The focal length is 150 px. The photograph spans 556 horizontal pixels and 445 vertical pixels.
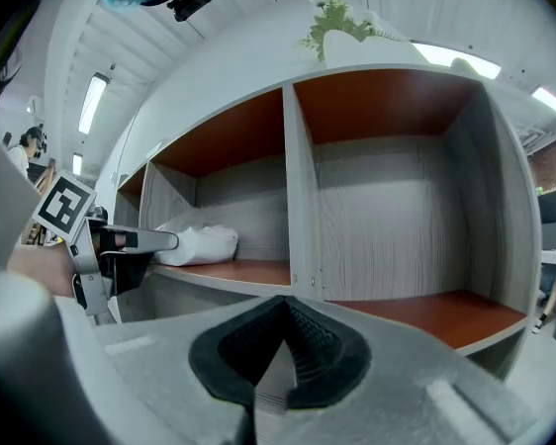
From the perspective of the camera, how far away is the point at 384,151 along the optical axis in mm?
196

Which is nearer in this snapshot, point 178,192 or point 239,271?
point 239,271

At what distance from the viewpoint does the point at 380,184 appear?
0.646ft

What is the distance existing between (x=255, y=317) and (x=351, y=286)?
18.2 cm

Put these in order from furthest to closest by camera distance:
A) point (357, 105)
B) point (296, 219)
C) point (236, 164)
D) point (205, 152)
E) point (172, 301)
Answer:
point (172, 301), point (236, 164), point (205, 152), point (357, 105), point (296, 219)

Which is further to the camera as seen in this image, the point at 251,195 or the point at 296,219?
the point at 251,195

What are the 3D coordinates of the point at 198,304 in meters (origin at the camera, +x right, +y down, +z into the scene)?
(-0.199, 0.199, 0.322)

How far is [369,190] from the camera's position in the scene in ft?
0.666

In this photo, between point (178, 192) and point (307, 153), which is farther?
point (178, 192)

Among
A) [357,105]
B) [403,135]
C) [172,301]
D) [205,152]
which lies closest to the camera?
[357,105]

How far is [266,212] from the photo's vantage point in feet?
0.899

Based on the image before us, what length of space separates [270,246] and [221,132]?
20.5cm

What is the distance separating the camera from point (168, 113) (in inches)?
20.82

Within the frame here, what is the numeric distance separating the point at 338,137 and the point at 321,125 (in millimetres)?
45

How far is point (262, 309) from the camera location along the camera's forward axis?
0.087 metres

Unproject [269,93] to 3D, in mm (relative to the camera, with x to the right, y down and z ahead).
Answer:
(-12, -149, 142)

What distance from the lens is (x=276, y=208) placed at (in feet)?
0.875

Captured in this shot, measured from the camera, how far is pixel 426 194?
0.540 feet

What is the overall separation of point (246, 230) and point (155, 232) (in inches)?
6.10

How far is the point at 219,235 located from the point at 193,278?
9.9 centimetres

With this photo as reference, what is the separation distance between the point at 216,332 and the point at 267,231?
21.5cm

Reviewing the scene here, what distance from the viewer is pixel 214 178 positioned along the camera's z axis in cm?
34.0

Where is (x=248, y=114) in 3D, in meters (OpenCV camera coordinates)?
(-0.041, -0.144, 0.174)
